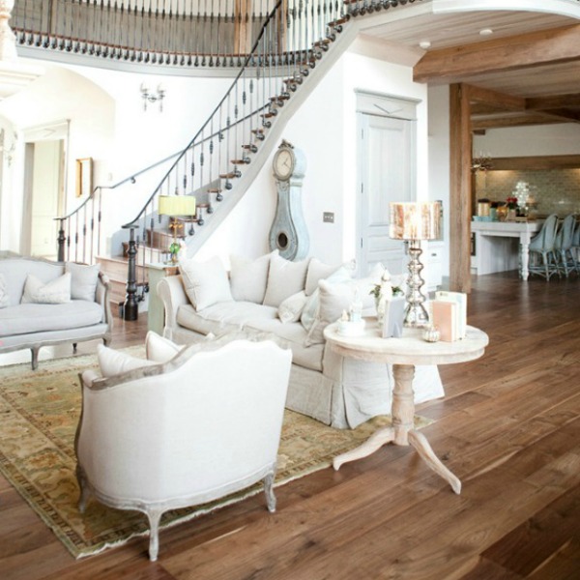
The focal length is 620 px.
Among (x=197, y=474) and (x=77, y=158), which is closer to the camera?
(x=197, y=474)

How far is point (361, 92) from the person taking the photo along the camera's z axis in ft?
24.0

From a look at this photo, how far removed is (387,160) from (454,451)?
16.1ft

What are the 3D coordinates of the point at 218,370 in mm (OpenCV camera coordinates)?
(-283, 322, 2480)

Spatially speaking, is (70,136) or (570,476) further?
(70,136)

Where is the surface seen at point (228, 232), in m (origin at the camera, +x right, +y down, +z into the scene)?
(-0.80, -0.75, 8.07)

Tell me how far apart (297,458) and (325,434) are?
40 centimetres

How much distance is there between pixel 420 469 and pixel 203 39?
926 centimetres

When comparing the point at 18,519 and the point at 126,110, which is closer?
the point at 18,519

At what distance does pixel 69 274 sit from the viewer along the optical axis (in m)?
5.64

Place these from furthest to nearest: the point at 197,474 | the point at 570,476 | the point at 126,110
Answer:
the point at 126,110 > the point at 570,476 > the point at 197,474

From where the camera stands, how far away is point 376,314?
3.96 metres

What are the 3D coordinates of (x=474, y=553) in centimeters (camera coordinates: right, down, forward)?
(74, 106, 249)

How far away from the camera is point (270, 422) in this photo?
2.78 m

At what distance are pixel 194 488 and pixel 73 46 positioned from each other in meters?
8.22

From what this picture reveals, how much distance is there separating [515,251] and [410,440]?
1074 centimetres

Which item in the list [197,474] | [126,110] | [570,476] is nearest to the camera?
[197,474]

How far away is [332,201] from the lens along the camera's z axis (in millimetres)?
7395

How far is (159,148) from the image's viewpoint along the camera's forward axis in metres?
10.0

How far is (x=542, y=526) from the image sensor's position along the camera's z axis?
2.71 m

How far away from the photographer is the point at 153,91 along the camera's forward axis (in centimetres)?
973

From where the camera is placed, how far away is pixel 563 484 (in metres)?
3.12

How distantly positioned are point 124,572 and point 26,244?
11.8 m
